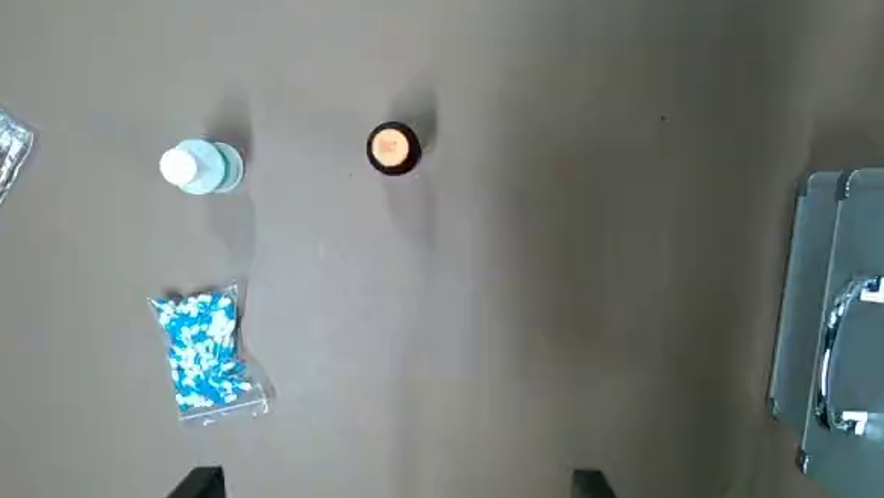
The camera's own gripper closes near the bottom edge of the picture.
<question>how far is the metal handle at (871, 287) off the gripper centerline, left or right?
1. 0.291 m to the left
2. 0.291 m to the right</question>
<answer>2</answer>
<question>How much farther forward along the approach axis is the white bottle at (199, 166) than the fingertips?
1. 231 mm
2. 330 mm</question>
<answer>2</answer>
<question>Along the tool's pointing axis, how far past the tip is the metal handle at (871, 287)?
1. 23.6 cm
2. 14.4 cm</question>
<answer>1</answer>
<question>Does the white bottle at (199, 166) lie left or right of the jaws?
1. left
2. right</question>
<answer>1</answer>
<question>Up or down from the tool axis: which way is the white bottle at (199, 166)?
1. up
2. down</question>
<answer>1</answer>
